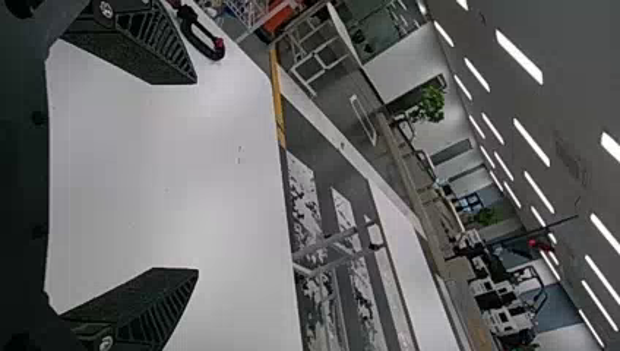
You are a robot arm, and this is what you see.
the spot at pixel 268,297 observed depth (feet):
1.7
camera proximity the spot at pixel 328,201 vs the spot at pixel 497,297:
spot at pixel 328,201
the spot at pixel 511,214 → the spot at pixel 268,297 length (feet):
32.9
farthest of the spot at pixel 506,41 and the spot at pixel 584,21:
spot at pixel 506,41
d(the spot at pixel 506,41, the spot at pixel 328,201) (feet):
13.3
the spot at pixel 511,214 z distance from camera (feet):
28.9
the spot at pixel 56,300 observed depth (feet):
0.9
